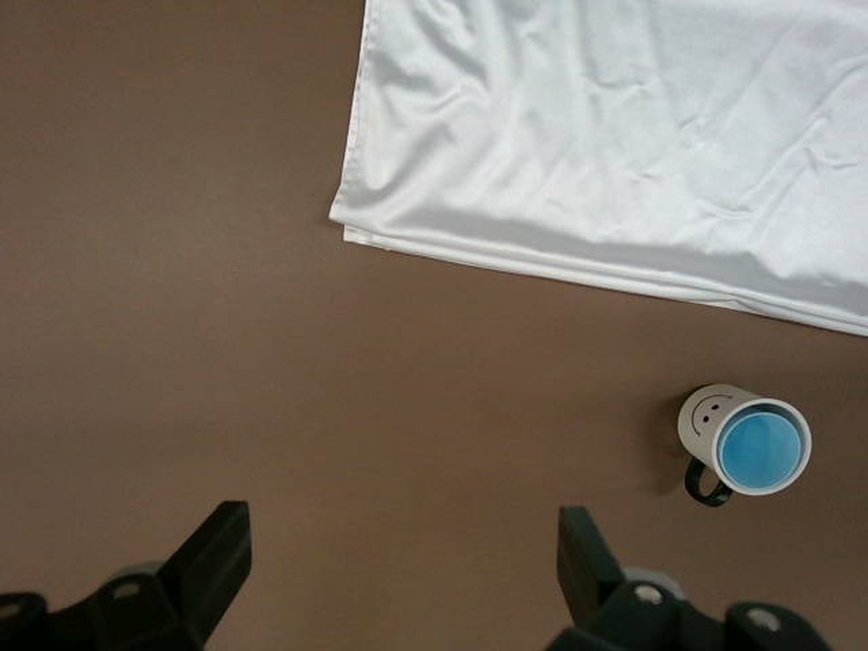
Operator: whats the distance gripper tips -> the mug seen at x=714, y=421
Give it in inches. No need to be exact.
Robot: 17 inches
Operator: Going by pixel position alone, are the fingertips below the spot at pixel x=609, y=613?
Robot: no
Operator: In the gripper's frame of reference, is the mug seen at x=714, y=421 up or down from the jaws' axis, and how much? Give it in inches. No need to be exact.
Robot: 2 inches down
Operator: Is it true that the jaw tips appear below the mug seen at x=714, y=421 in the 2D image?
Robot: yes
